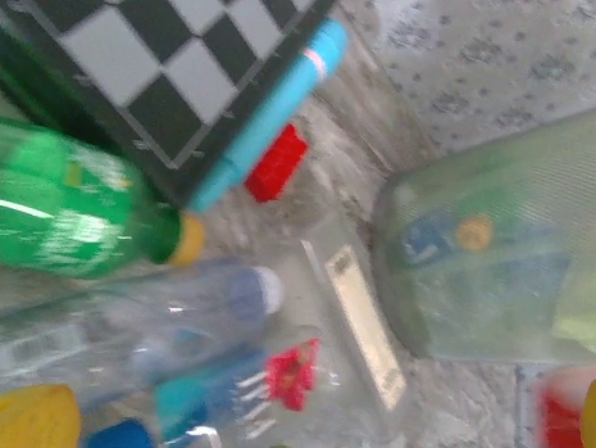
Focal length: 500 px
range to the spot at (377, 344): 37.0 cm
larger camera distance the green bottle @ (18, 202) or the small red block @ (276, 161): the small red block
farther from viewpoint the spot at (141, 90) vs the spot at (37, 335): the spot at (141, 90)
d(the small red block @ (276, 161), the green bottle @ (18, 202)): 20.7 cm
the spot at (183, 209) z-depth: 27.4 cm
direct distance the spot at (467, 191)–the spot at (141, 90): 30.0 cm
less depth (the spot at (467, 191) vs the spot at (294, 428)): the spot at (294, 428)
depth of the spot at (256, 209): 38.1 cm
